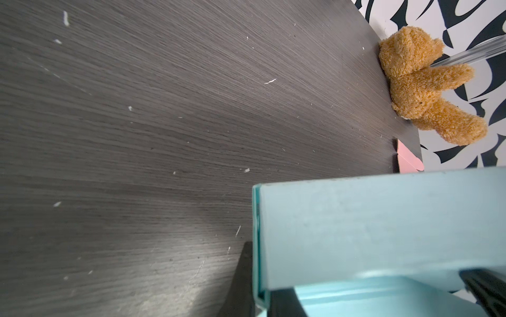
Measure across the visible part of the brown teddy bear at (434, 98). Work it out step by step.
Actual span ≈ 27.4 cm
Edge pixels: (416, 27), (446, 140)
Span in pixels = √((446 − 416)² + (140 − 27)²) = 117 px
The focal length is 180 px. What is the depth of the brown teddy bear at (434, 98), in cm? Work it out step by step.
Distance = focal length × actual span ÷ span in pixels = 180 × 27.4 ÷ 117 = 42.2 cm
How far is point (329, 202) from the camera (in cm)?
7.8
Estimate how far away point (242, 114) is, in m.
0.201
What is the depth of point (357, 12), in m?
0.458
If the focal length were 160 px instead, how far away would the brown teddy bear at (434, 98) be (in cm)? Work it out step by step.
Distance = focal length × actual span ÷ span in pixels = 160 × 27.4 ÷ 117 = 37.5 cm
